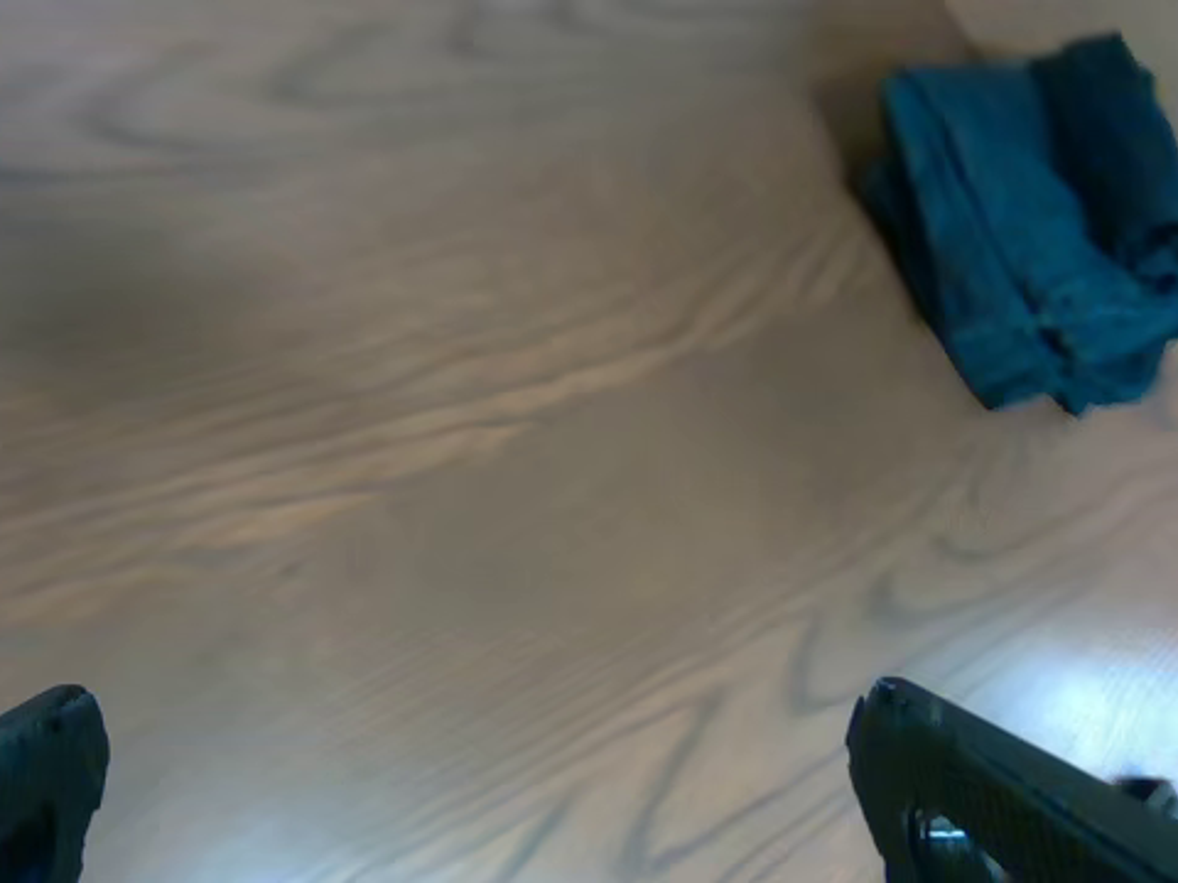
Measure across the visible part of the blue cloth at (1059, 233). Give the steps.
Actual size ≈ 28.8 cm
Edge pixels: (955, 69), (1153, 379)
Size in the image = sqrt((1153 - 955)^2 + (379 - 69)^2) = 368 px
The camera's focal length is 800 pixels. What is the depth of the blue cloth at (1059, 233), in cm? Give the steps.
Depth = focal length * actual size / size in the image = 800 * 28.8 / 368 = 62.6 cm
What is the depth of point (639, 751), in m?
0.423
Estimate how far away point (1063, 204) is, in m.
0.588
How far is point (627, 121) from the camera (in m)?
0.575
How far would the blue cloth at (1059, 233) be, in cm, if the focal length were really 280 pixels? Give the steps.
Depth = focal length * actual size / size in the image = 280 * 28.8 / 368 = 21.9 cm
